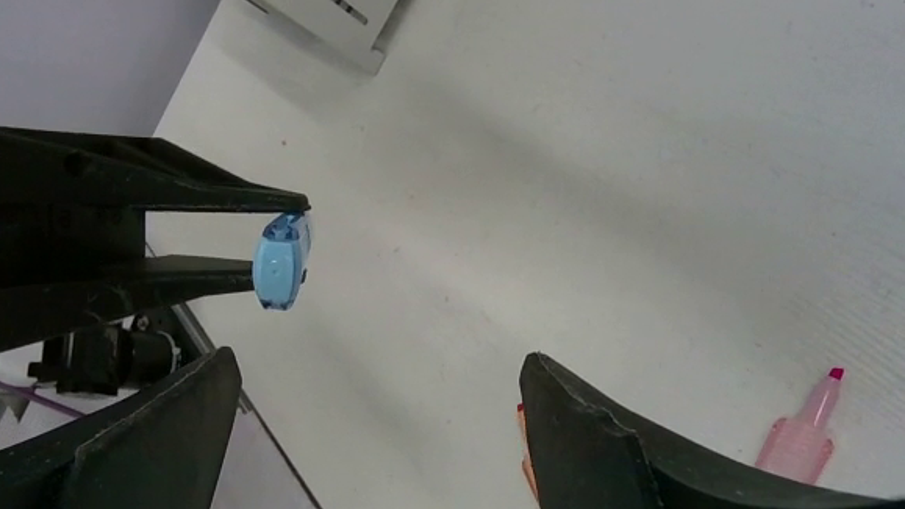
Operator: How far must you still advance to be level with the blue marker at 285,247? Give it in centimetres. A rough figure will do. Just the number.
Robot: 5
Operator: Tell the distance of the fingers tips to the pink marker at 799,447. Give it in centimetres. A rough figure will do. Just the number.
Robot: 26
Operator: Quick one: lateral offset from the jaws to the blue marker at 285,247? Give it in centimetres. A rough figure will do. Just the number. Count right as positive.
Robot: -3
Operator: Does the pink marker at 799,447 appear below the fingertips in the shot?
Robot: yes
